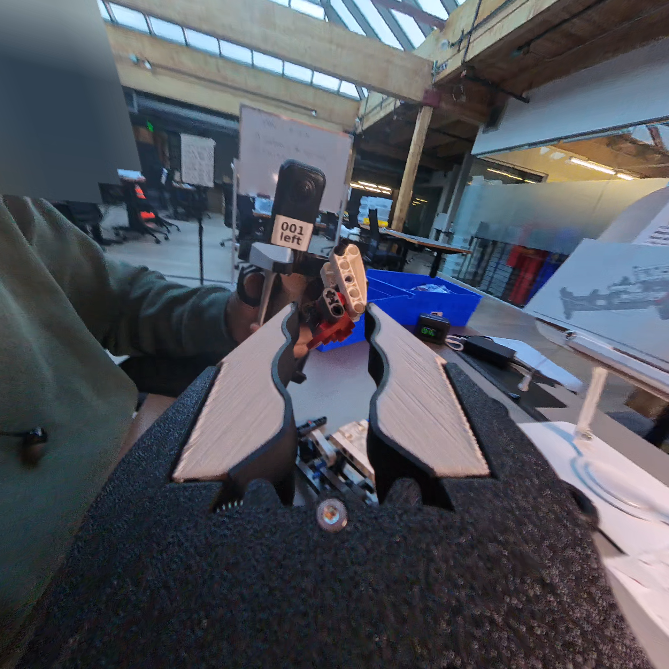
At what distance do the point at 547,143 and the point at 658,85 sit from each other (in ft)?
4.04

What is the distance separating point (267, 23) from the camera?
4.01 m

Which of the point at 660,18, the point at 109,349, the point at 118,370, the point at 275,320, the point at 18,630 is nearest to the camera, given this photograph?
the point at 275,320

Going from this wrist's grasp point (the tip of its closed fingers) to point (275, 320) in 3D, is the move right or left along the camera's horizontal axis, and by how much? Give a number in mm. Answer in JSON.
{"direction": "left", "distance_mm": 25}

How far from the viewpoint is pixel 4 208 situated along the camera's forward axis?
248 mm

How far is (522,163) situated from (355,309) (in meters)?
6.38

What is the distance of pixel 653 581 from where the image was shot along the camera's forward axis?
0.25m

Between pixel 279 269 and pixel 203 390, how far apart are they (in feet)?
0.30

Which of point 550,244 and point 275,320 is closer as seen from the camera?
point 275,320

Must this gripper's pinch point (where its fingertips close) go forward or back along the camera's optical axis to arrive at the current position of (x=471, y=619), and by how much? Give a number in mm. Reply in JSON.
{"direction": "back", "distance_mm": 112}

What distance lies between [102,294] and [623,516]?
25.61 inches

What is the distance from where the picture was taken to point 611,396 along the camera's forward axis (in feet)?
7.03

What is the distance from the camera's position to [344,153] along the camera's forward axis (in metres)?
2.37

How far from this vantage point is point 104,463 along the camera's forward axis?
256 mm

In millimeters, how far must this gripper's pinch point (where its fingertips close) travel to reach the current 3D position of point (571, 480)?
399

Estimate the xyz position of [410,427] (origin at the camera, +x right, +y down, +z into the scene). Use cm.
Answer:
(2.0, 2.4, 7.3)

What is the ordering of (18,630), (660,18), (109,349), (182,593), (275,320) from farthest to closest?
(660,18), (109,349), (18,630), (275,320), (182,593)

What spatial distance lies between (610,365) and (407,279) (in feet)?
2.19

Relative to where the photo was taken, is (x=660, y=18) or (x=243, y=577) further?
(x=660, y=18)

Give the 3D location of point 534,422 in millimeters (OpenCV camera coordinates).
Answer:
(323, 143, 454)

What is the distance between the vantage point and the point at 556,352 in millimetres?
2894

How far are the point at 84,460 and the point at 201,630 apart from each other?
0.930ft

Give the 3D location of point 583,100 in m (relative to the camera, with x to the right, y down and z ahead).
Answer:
(3.267, -3.070, 3.683)

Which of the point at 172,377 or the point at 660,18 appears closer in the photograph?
the point at 172,377

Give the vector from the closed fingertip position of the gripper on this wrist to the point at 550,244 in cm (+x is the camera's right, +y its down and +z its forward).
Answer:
(314.2, -130.4, 394.0)

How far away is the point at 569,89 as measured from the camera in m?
3.87

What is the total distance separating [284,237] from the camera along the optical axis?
0.969ft
